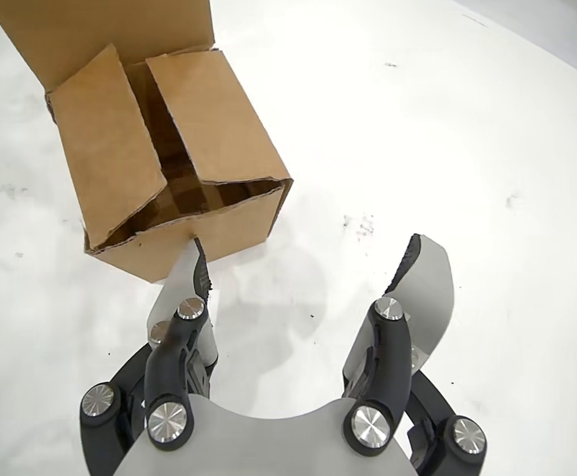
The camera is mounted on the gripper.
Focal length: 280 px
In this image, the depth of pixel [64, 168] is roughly 18.3 cm.
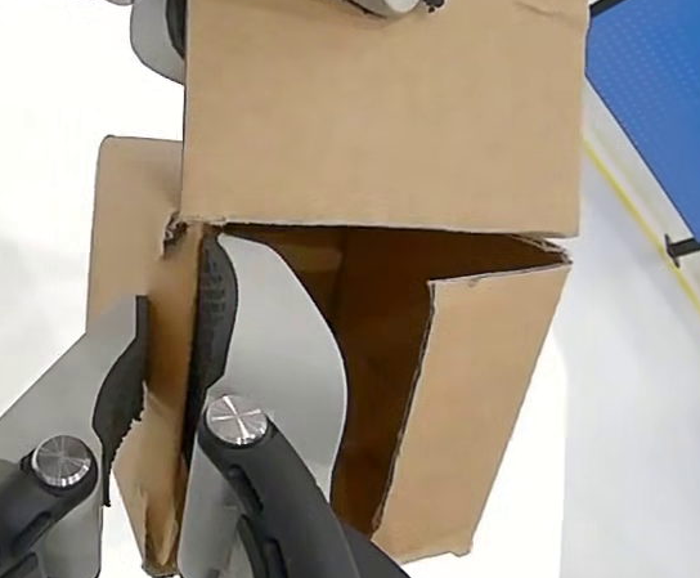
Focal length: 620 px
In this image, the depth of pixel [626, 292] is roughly 306.0 cm.
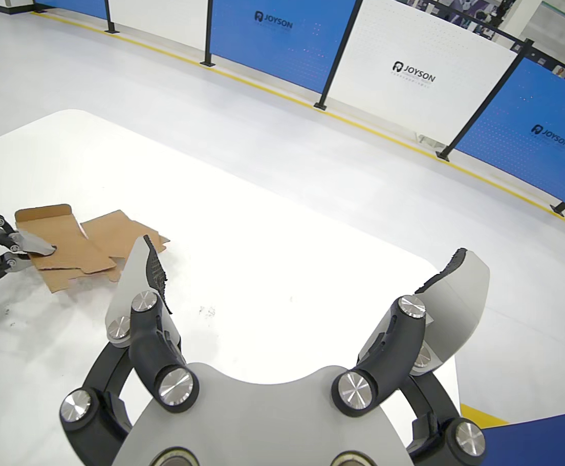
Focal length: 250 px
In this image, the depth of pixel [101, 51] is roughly 232.5 cm.
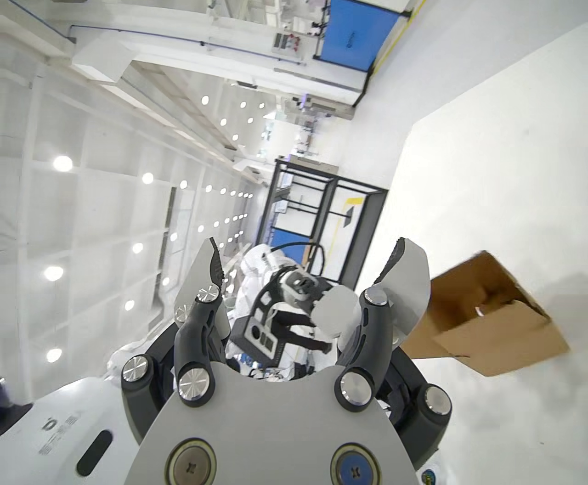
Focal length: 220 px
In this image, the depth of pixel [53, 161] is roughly 258.5 cm.
